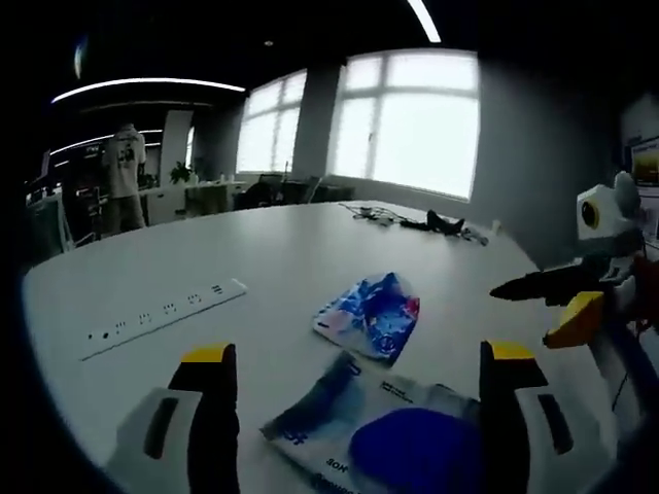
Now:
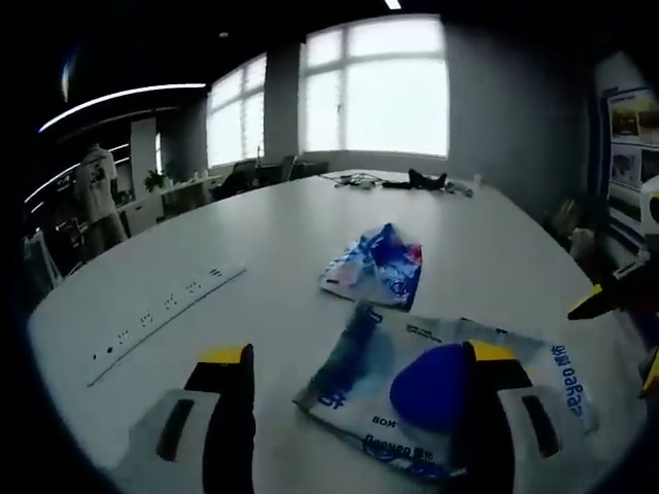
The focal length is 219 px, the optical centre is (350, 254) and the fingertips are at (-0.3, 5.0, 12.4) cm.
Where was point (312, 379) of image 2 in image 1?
[281, 415]
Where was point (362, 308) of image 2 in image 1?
[343, 359]
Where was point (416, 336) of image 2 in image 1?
[389, 394]
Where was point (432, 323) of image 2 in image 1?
[408, 384]
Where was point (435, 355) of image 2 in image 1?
[402, 415]
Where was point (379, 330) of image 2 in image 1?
[355, 382]
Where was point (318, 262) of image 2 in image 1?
[319, 298]
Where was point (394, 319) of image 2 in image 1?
[372, 374]
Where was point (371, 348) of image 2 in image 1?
[342, 398]
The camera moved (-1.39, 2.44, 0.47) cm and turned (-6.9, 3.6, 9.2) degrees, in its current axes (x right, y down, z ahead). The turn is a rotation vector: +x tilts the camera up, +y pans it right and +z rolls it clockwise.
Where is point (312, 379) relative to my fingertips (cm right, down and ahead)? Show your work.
In image 1: (281, 415)
Lens distortion: too large to triangulate
Depth by eye ≈ 11.8 cm
Right of the camera ≈ -2.4 cm
Down from the camera ≈ 7.8 cm
Offset = (right, down, depth) − fingertips = (-2.4, 7.8, 11.8) − (-0.3, 5.0, 12.4) = (-2.1, 2.8, -0.6) cm
Between the fingers? no
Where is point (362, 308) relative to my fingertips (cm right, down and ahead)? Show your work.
In image 1: (343, 359)
Lens distortion: too large to triangulate
Depth by eye ≈ 17.0 cm
Right of the camera = (x − centre x) × depth ÷ focal length = (362 − 350) × 17.0 ÷ 219 = 0.9 cm
Down from the camera = (y − centre y) × depth ÷ focal length = (308 − 254) × 17.0 ÷ 219 = 4.2 cm
Offset = (right, down, depth) − fingertips = (0.9, 4.2, 17.0) − (-0.3, 5.0, 12.4) = (1.2, -0.8, 4.6) cm
Between the fingers? no
